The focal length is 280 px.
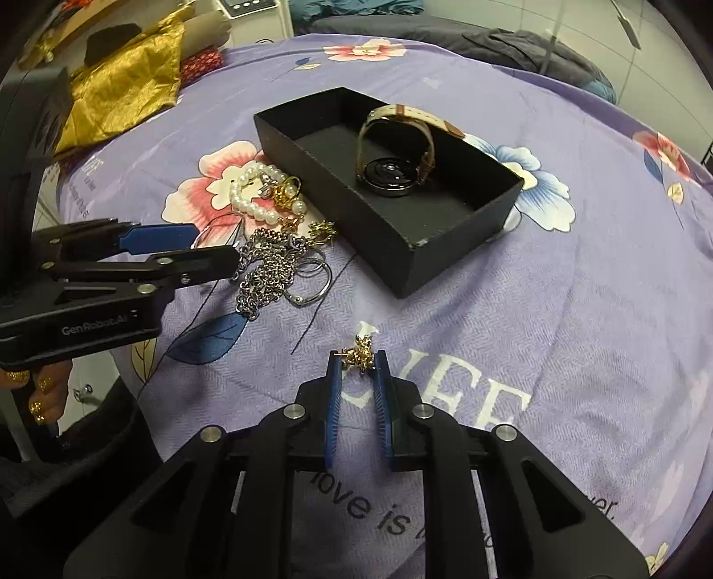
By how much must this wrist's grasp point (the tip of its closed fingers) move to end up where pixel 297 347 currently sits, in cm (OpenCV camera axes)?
(-3.0, -0.7, 0.5)

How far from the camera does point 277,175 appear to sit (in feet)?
0.640

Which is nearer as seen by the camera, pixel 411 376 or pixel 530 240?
pixel 411 376

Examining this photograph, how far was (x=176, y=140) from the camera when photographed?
26.3 centimetres

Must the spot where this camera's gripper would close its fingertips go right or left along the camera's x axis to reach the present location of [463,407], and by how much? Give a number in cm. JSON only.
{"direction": "right", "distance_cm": 4.5}

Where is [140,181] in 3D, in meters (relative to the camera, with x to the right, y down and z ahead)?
(-0.247, -0.123, 0.225)

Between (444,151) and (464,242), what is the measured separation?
0.080 meters

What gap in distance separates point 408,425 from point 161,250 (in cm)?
17.4

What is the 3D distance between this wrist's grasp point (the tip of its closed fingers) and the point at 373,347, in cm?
1.1

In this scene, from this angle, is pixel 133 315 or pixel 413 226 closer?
pixel 133 315

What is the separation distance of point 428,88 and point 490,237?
0.890ft

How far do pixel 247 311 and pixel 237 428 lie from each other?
0.064 meters

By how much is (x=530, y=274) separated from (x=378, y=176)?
122 mm

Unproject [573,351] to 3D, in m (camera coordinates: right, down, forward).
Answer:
(0.116, 0.033, 0.109)

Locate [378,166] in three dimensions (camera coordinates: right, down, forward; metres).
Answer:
(0.017, -0.090, 0.188)

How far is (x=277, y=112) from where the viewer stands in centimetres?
20.1

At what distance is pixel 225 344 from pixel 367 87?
0.346m

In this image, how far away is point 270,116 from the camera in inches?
7.89

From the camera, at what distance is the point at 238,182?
0.200 meters

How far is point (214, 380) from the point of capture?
0.414ft

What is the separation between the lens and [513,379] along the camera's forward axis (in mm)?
108

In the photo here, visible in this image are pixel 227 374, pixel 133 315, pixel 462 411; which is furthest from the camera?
pixel 227 374

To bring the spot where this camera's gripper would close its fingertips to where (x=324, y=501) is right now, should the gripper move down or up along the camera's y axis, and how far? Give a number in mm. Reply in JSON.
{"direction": "down", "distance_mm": 55}

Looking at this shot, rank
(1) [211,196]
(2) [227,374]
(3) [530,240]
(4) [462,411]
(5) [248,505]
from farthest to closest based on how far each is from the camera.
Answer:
(1) [211,196] → (3) [530,240] → (2) [227,374] → (4) [462,411] → (5) [248,505]

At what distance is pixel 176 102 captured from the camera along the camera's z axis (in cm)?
35.9

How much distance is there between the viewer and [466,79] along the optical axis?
306 mm
